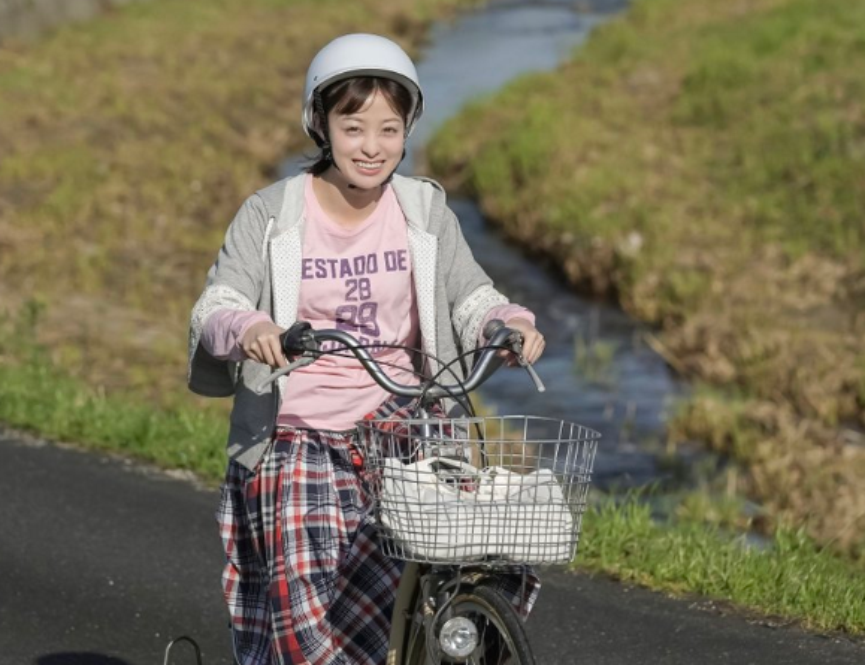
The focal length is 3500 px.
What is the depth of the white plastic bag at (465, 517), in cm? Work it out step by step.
Opposite edges: (379, 513), (573, 517)
Actual span ≈ 36.3 cm
Span in the image = √((573 - 379)² + (517 - 513)²) = 194 px
Depth = focal length × actual span / span in the image = 3500 × 36.3 / 194 = 654.9 cm
